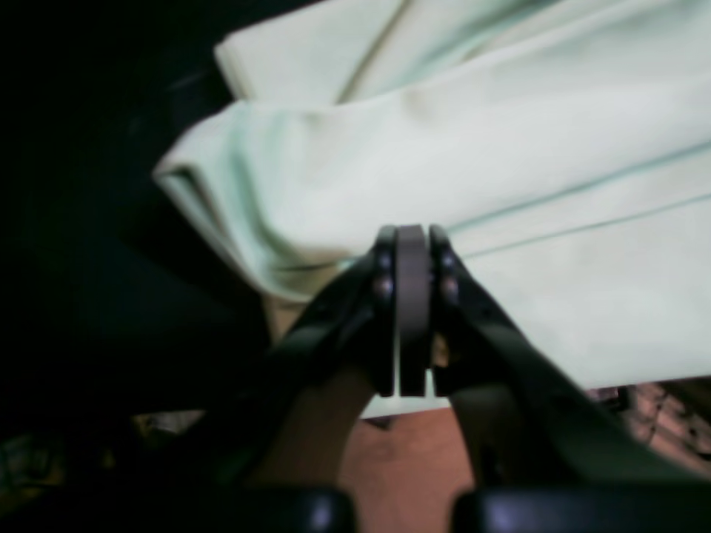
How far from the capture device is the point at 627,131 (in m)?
0.126

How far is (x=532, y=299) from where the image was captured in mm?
149

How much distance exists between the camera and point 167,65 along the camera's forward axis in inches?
7.31

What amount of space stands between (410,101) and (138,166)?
127mm

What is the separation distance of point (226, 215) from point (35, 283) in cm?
14.0

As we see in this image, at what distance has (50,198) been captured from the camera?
0.213m

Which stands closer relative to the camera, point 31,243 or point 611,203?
point 611,203

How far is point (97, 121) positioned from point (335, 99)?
115 millimetres

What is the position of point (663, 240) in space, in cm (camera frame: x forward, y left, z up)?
(13.4, -11.3, 1.0)

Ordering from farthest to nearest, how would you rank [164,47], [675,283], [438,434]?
[438,434], [164,47], [675,283]

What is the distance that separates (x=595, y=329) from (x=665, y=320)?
25 mm

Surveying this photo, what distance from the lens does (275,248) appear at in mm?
154

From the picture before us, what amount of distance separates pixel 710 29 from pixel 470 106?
0.085 m

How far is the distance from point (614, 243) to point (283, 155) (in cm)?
12.7

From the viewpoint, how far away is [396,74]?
0.155 m

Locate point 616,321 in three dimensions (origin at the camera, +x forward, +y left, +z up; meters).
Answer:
(0.139, -0.098, -0.021)

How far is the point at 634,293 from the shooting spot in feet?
0.450

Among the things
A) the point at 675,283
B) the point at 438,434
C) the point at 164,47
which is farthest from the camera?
the point at 438,434

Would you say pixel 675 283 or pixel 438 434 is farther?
pixel 438 434

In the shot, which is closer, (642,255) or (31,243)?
(642,255)

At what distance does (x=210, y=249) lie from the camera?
189 mm

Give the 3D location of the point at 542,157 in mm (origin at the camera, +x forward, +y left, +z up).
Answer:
(137, -67, 39)

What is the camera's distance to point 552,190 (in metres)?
0.139
